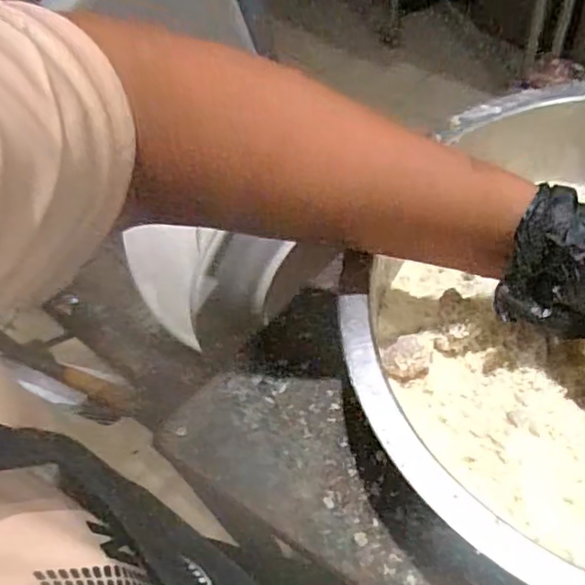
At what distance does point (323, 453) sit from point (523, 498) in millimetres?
130

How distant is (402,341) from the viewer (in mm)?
339

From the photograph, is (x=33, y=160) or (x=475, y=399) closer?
(x=33, y=160)

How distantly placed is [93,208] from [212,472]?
0.17 metres

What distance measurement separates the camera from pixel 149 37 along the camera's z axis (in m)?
0.30

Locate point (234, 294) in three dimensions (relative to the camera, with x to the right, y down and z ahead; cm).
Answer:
(-4.3, 0.7, 54.0)

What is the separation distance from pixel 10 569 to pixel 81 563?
20 mm

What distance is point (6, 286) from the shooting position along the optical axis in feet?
0.82

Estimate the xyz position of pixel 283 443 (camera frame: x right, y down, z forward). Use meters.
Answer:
(-0.003, 0.094, 0.366)

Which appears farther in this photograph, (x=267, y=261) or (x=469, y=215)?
(x=267, y=261)

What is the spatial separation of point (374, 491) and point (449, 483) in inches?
3.52

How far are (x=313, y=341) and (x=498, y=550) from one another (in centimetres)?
20.6

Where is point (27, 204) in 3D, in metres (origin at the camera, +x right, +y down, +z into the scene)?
(-0.086, -0.026, 0.242)

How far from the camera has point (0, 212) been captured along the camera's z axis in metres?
0.23

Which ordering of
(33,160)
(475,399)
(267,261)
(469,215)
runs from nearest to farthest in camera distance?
(33,160) → (469,215) → (475,399) → (267,261)

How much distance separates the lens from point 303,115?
0.30 m

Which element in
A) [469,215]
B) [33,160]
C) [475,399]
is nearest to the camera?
[33,160]

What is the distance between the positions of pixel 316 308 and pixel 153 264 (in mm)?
156

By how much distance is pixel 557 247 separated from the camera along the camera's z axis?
0.870 feet

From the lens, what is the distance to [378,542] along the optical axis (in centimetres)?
31.2

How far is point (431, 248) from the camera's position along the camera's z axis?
0.31 m

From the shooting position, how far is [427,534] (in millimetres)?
306
